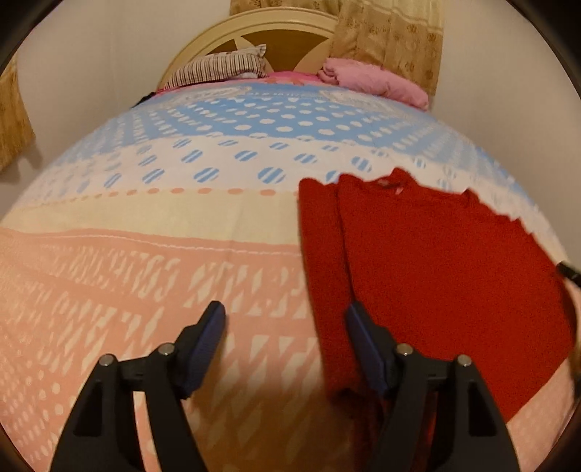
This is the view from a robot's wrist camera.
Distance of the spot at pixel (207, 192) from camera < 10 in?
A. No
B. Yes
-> B
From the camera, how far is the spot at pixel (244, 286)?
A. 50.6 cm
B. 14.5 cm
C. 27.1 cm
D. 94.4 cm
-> B
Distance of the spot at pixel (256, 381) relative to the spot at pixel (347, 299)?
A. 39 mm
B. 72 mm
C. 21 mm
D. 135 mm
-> B
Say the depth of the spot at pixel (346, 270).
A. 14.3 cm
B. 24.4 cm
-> A
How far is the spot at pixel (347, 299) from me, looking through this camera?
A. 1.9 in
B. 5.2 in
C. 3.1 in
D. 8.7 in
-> B
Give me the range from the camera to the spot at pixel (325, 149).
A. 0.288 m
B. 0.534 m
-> A
